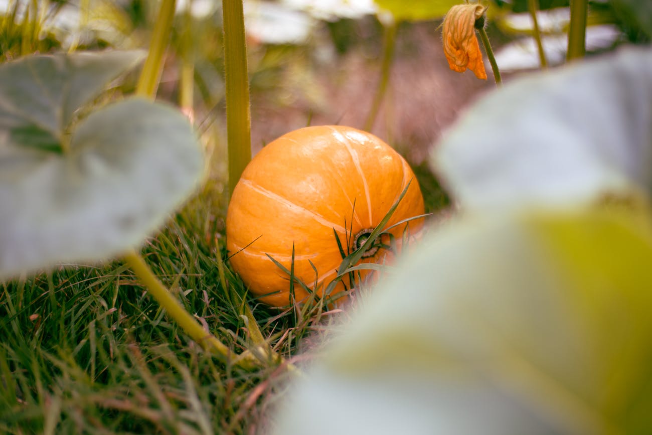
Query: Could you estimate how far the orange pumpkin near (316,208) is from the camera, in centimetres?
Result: 81.5 centimetres
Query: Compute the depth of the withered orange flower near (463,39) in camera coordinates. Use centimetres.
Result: 76.3 centimetres
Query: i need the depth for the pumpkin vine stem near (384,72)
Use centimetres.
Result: 117.8 centimetres
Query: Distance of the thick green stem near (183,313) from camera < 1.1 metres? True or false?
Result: True
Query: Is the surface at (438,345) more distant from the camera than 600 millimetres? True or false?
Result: False
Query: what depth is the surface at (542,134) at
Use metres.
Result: 0.506 metres
